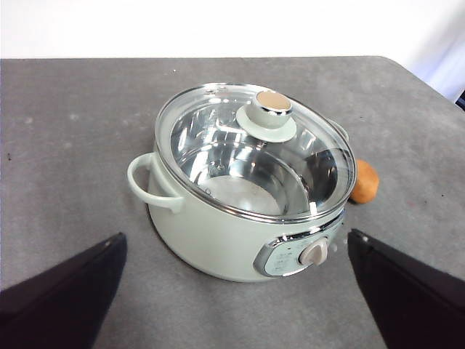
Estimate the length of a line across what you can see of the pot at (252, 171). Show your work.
Actual size ~ 21.6 cm
Edge pixels: (202, 270), (279, 93)
Size in pixels = sqrt((279 - 202)**2 + (270 - 93)**2) = 193 px
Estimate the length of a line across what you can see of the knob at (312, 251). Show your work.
Actual size ~ 2.7 cm
Edge pixels: (302, 251), (327, 251)
Size in pixels = 327 - 302 = 25 px
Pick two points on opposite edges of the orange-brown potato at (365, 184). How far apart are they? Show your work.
Actual size ~ 6.5 cm
Edge pixels: (362, 203), (369, 164)
Size in pixels = sqrt((369 - 362)**2 + (203 - 164)**2) = 40 px
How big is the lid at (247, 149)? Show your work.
Actual size ~ 23.2 cm
Edge pixels: (159, 112), (348, 193)
Size in pixels = sqrt((348 - 159)**2 + (193 - 112)**2) = 206 px
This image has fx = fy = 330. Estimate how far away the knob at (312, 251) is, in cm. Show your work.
Depth = focal length * actual size / size in pixels = 330 * 2.7 / 25 = 35.6 cm
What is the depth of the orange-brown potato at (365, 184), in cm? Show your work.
Depth = focal length * actual size / size in pixels = 330 * 6.5 / 40 = 53.6 cm
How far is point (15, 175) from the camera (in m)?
0.450
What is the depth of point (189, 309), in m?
0.372
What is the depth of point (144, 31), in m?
0.716
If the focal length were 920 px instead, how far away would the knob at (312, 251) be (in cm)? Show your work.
Depth = focal length * actual size / size in pixels = 920 * 2.7 / 25 = 99.4 cm
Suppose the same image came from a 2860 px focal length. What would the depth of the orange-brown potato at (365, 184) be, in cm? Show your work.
Depth = focal length * actual size / size in pixels = 2860 * 6.5 / 40 = 464.8 cm
